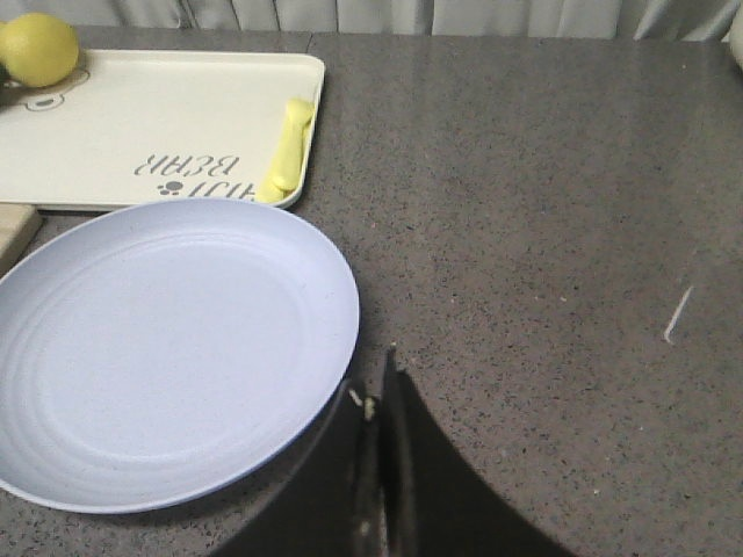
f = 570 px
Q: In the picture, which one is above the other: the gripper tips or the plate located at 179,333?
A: the plate located at 179,333
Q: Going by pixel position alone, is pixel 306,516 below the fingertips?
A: yes
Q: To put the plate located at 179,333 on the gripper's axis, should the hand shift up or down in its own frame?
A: down
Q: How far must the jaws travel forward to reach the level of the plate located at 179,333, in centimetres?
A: 22.6
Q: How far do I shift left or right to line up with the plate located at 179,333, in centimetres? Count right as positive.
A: -12.4
